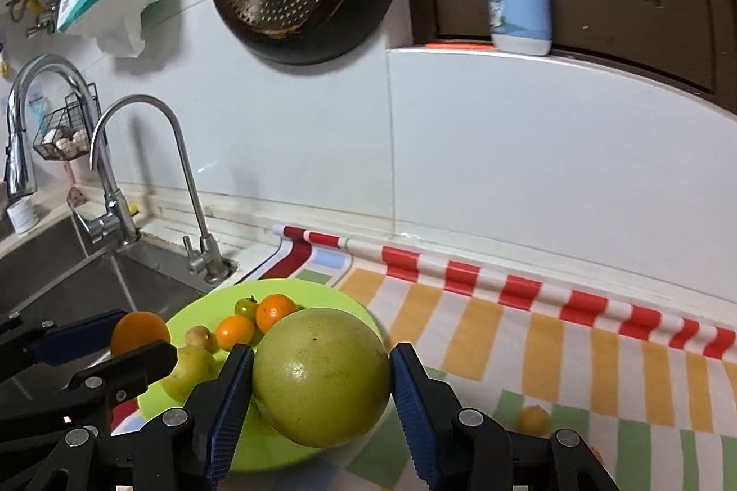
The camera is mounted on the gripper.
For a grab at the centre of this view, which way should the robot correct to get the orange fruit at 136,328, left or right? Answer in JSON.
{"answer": "left"}

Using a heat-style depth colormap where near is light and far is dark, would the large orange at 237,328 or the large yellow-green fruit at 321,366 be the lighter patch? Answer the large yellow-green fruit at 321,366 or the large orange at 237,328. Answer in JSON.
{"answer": "the large yellow-green fruit"}

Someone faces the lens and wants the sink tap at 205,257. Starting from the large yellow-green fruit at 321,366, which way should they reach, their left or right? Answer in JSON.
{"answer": "right"}

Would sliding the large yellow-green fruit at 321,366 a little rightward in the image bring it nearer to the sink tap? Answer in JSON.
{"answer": "no"}

